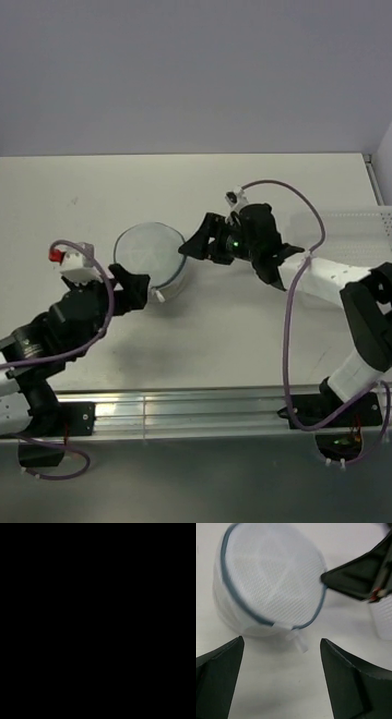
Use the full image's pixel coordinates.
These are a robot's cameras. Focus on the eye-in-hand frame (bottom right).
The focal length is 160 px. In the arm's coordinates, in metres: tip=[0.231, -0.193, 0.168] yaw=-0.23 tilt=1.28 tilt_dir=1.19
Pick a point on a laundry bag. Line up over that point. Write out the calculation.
Laundry bag: at (270, 580)
Spot straight below the gripper: (243, 659)
Gap right in the picture ≈ -0.009 m (measured parallel to the ground, though from here the point appears right of the landing spot)
Gap up in the picture ≈ 0.074 m
Picture right, in the arm's axes = (cos(yaw), sin(yaw)) = (cos(-0.23), sin(-0.23)) = (0.974, -0.228)
Picture up, in the arm's axes = (-sin(yaw), cos(yaw)) = (0.228, 0.974)
Move = gap right × picture right + gap up × picture up = -0.009 × (0.974, -0.228) + 0.074 × (0.228, 0.974) = (0.008, 0.074) m
Target = tip + move = (0.231, -0.193) + (0.008, 0.074) = (0.239, -0.119) m
Length of the move = √(0.008² + 0.074²) = 0.074 m
Already lined up (within 0.02 m)? 0.074 ≥ 0.02, so no
